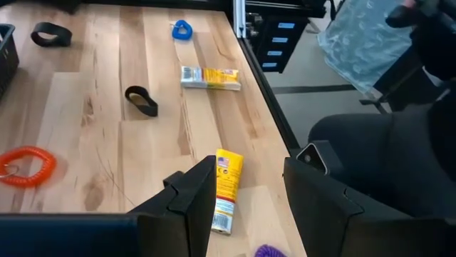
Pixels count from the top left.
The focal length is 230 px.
How much should the hand move in the plane perpendicular to the gripper's axis to point right at the yellow box located at <226, 190> (inches)? A rough figure will do.
1 in left and 4 in down.
What is the forward (approach-axis) distance from the jaw tips to the yellow box located at <226, 190> (inches)? A rough figure will do.
5 in.
